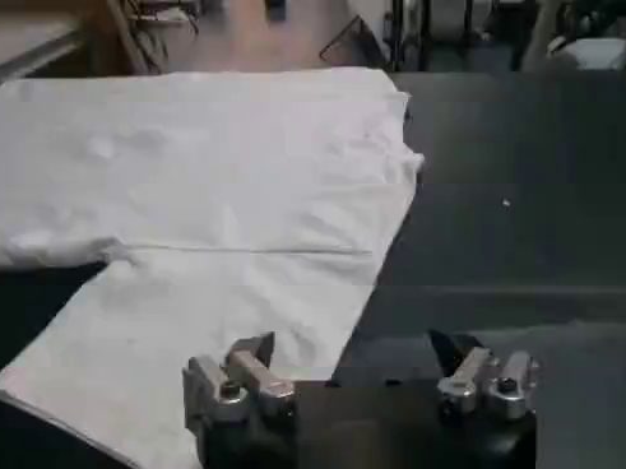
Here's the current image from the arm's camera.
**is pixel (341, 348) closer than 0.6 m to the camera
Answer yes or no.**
Yes

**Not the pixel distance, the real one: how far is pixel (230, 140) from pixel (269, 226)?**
0.173 m

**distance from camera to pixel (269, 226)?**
0.354 m

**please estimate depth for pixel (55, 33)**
1.088 m

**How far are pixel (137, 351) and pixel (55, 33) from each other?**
1.144 m

